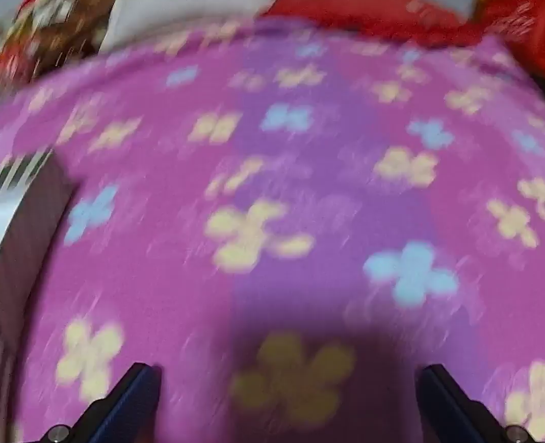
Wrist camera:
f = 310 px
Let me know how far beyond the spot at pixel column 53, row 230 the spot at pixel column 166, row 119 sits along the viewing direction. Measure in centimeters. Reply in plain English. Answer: The difference in camera distance, the spot at pixel column 166, row 119 minus the spot at pixel column 53, row 230, is 7.6cm.
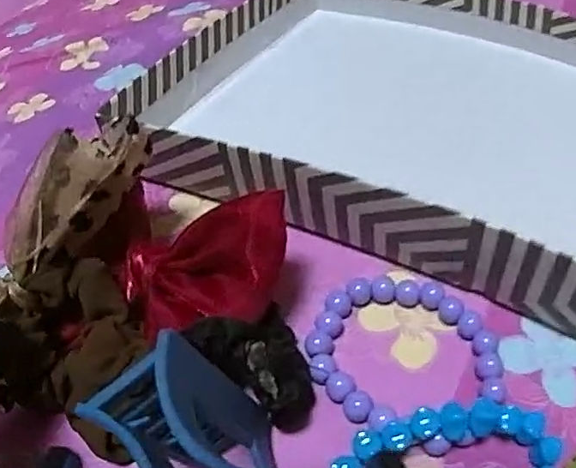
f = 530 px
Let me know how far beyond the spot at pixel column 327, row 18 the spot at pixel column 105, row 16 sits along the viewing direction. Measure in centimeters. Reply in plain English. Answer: The difference in camera distance, the spot at pixel column 105, row 16 minus the spot at pixel column 327, row 18, is 10.3cm.
